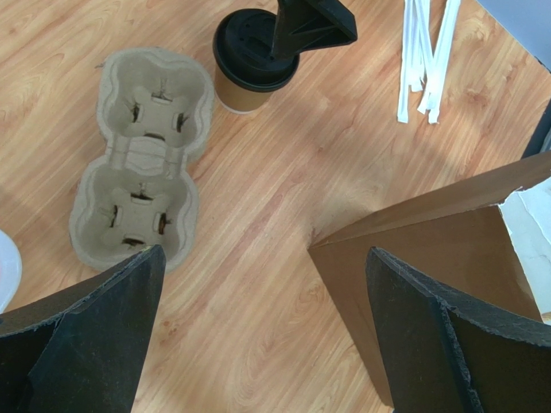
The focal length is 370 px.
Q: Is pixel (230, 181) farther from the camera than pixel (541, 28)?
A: no
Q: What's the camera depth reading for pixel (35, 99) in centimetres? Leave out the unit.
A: 38.7
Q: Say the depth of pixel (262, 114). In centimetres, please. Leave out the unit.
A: 46.7
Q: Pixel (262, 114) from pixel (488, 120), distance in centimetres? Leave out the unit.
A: 36.8
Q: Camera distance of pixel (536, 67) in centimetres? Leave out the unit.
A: 64.4
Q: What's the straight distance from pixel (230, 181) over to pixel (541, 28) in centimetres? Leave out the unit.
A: 63.3
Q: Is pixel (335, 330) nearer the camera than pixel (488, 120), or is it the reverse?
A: pixel (335, 330)
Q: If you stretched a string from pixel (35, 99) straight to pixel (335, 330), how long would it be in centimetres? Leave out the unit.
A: 42.1
